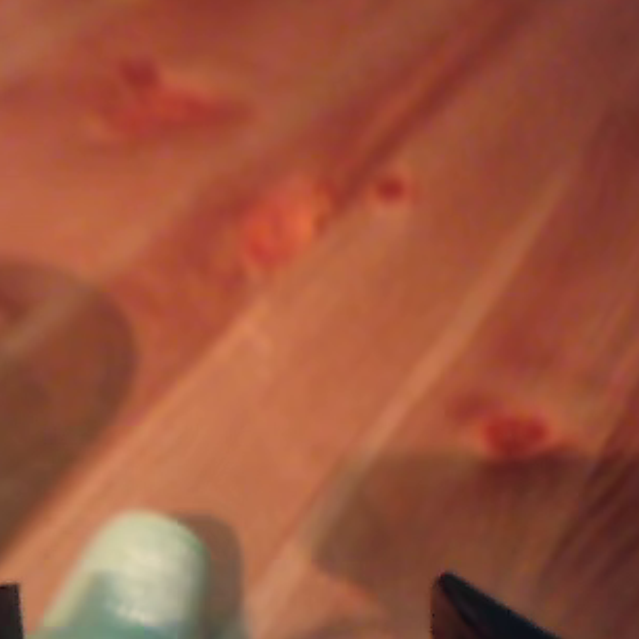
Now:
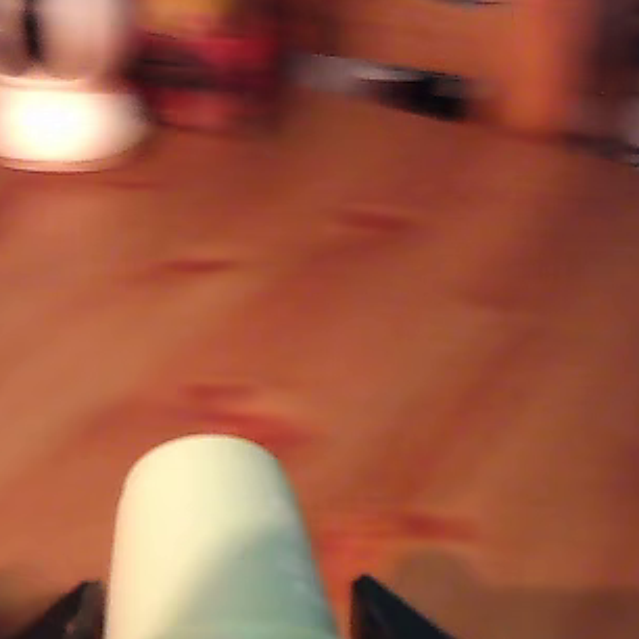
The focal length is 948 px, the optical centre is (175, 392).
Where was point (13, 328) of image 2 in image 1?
out of view
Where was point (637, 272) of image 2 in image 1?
out of view
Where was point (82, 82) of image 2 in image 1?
out of view
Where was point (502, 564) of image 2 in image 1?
[455, 222]
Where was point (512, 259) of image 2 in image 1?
out of view
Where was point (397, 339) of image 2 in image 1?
[341, 17]
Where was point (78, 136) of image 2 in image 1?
out of view
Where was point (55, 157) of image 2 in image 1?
out of view
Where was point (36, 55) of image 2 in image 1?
out of view
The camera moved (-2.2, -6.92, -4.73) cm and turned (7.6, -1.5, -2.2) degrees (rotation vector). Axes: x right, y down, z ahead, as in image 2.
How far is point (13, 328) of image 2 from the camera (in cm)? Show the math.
Match in image 1: out of view, so can't triangulate
Estimated depth ≈ 43.9 cm
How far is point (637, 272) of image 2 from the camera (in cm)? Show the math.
Match in image 1: out of view, so can't triangulate
Estimated depth ≈ 47.7 cm
